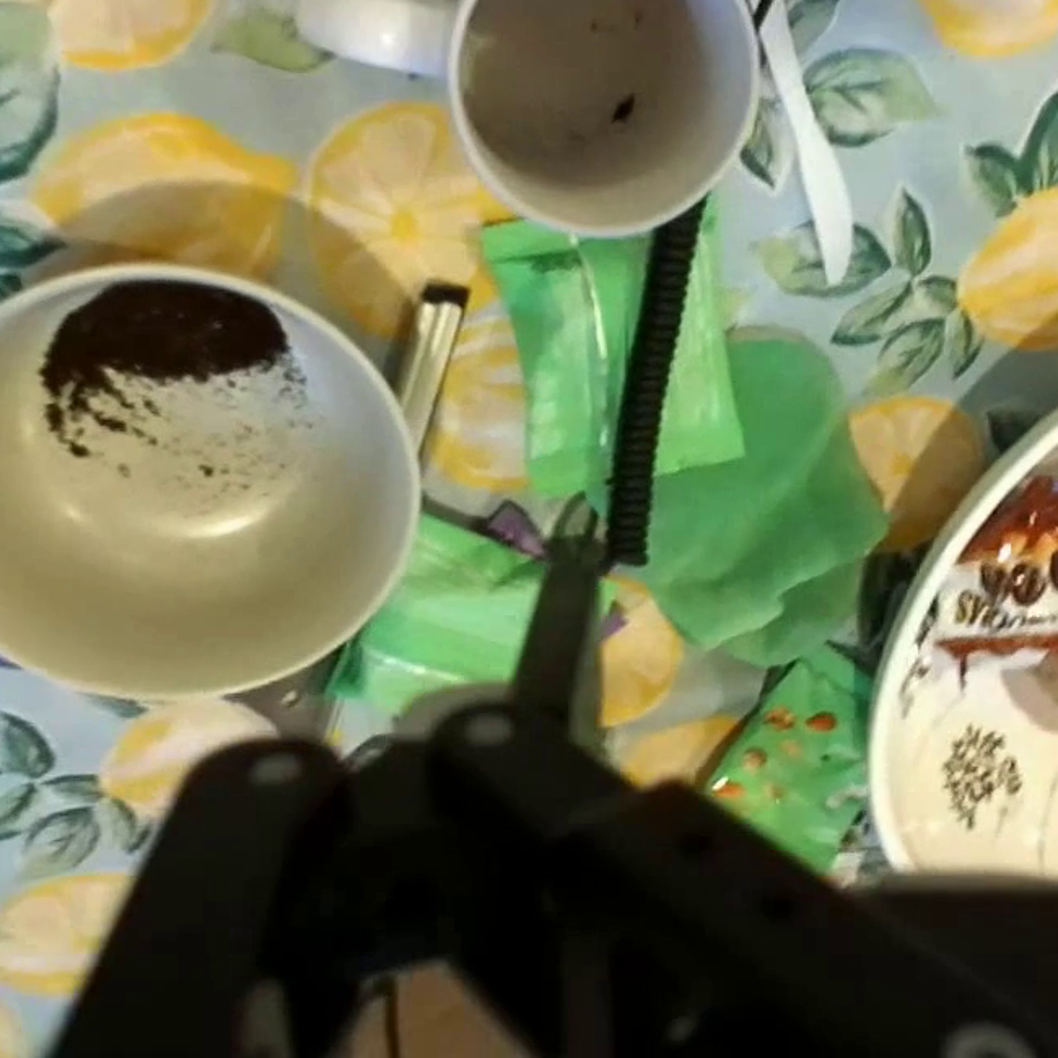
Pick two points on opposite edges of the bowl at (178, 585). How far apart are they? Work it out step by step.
True span: about 13.4 cm
Opposite edges: (119, 695), (194, 271)
Apparent span = sqrt((194 - 119)^2 + (695 - 271)^2) = 431 px
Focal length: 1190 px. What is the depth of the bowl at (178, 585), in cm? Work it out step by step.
Depth = focal length * true span / apparent span = 1190 * 13.4 / 431 = 37.0 cm
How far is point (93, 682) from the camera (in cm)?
36.3
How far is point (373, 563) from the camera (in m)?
0.386
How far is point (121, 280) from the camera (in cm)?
34.5
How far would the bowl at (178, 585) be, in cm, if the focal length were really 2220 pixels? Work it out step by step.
Depth = focal length * true span / apparent span = 2220 * 13.4 / 431 = 69.0 cm
